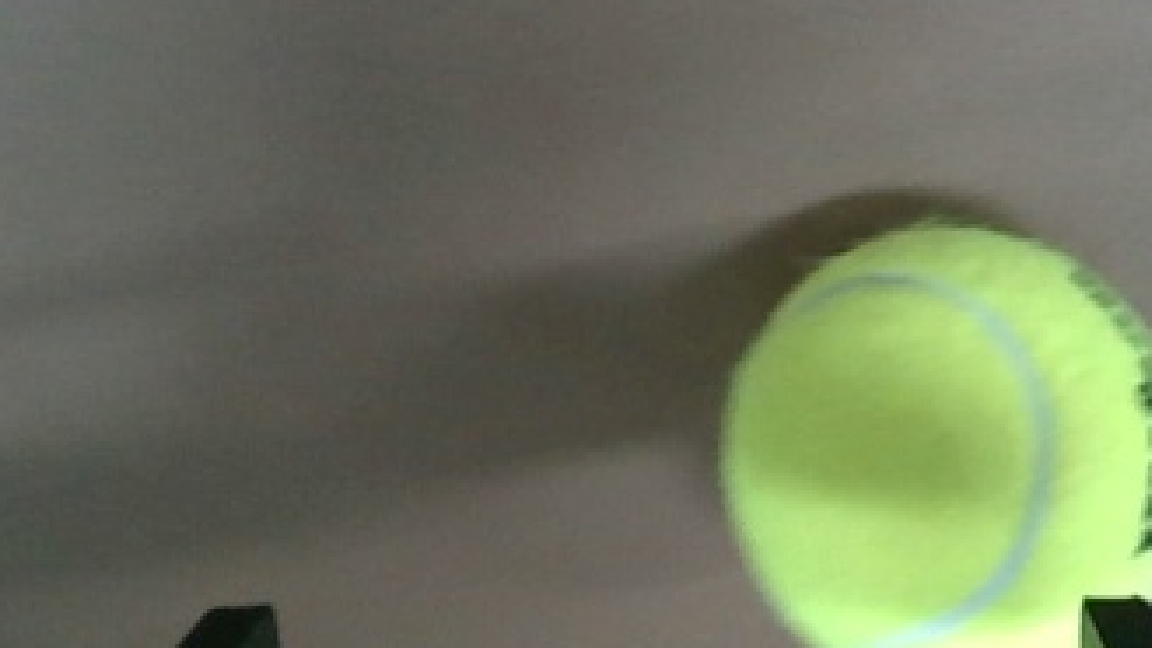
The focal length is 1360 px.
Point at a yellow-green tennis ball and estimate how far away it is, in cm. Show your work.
Position in the image: (954, 418)
Edge pixels: (785, 618), (1121, 306)
Apparent size = √((1121 - 785)² + (618 - 306)²) = 459 px
True size ≈ 6.5 cm
Distance from the camera = focal length × true size / apparent size = 1360 × 6.5 / 459 = 19.3 cm
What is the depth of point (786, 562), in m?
0.185
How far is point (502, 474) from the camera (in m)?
0.229
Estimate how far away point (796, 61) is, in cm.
20.6
